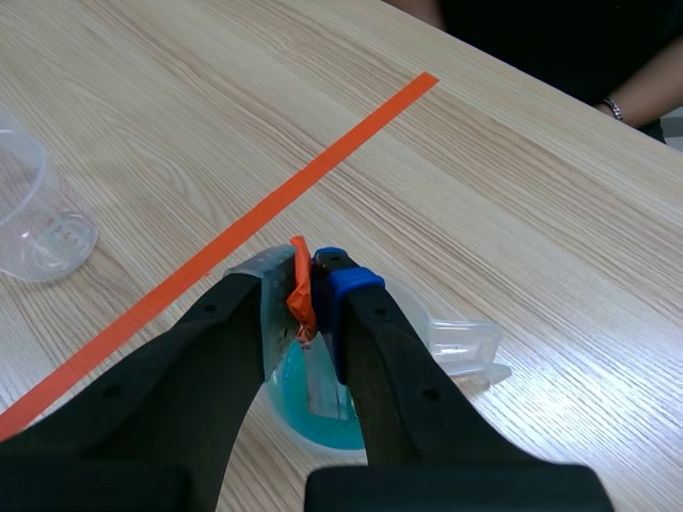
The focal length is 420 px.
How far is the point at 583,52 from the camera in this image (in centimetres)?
49.5

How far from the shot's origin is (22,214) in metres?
0.262

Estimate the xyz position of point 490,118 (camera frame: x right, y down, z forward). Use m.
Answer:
(0.134, -0.127, 0.391)

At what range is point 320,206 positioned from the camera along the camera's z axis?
1.164 ft

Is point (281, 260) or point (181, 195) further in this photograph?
point (181, 195)

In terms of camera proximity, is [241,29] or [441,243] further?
[241,29]

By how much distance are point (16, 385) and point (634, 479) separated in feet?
1.374

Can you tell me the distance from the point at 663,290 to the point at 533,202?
0.114 m

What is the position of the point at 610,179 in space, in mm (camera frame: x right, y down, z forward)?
(225, -64, 354)

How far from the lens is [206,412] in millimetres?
81

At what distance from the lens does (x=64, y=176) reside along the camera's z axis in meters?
0.384

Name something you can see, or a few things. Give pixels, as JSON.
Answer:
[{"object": "orange tag", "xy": [301, 291]}]

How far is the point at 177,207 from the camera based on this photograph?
0.362m

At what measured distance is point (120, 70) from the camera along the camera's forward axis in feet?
1.475

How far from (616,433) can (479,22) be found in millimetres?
489

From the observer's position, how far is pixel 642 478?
25.3 centimetres

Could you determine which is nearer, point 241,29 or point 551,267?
point 551,267

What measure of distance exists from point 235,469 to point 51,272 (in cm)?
20.5
